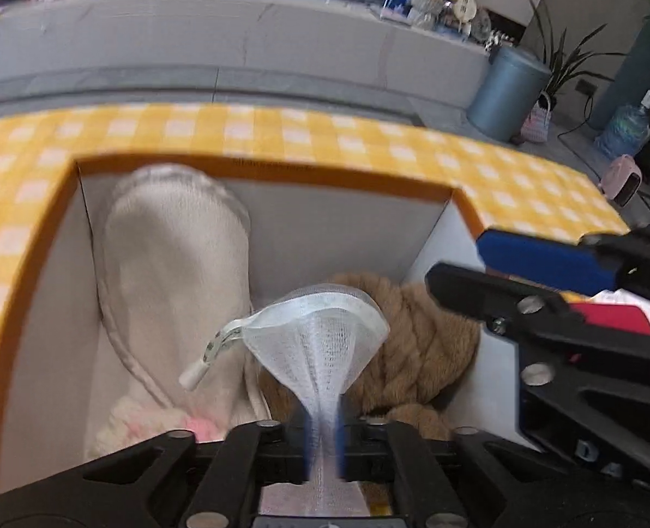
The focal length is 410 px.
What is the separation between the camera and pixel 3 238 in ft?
0.837

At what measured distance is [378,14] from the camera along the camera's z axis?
4.586 feet

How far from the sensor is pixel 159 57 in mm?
1300

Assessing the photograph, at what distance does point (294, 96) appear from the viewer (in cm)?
134.6

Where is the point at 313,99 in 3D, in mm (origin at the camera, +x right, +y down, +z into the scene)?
(-41, -577, 1351)

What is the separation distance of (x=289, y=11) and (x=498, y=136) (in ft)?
3.189

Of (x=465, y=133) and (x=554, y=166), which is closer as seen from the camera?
(x=554, y=166)

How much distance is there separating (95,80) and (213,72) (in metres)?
0.443

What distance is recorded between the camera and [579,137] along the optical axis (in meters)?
2.041

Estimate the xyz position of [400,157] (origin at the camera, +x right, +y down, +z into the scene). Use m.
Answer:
(0.084, -0.121, 0.443)

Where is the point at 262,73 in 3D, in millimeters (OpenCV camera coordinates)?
(-234, -726, 1417)

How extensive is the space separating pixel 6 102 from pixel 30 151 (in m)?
1.208

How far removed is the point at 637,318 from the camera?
7.60 inches

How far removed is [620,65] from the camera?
169.9 centimetres

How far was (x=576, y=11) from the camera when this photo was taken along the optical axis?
1475mm

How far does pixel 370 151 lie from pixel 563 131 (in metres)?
2.138

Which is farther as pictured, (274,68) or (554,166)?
(274,68)

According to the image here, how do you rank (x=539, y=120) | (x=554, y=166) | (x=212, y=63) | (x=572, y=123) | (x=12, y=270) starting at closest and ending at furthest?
(x=12, y=270) < (x=554, y=166) < (x=212, y=63) < (x=539, y=120) < (x=572, y=123)

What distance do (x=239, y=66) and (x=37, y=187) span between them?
4.276ft

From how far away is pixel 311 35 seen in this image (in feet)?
4.460

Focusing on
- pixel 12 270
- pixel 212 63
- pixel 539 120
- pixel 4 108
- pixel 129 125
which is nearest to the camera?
pixel 12 270

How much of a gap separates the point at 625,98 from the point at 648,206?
71.2cm

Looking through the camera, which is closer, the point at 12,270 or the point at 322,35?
the point at 12,270
